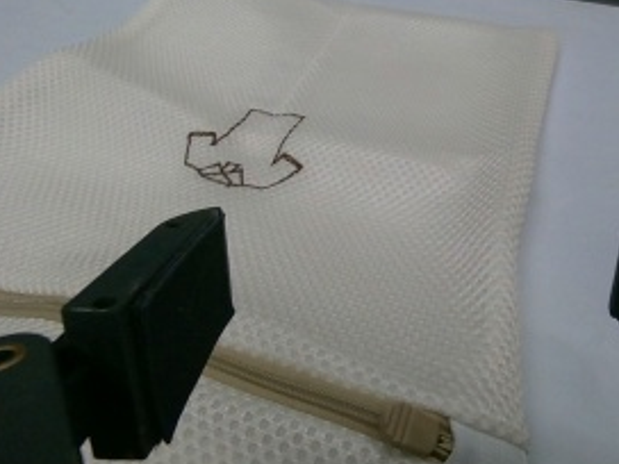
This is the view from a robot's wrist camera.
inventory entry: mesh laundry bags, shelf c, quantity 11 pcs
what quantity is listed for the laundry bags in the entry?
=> 11 pcs
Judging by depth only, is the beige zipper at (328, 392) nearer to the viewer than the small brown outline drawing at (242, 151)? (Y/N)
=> Y
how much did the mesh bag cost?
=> i can't tell the price from the photo.
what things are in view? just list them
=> mesh bag, zipper, black gripper fingers, pale surface
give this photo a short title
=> white mesh bag near a gripper
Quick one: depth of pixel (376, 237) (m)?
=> 0.214
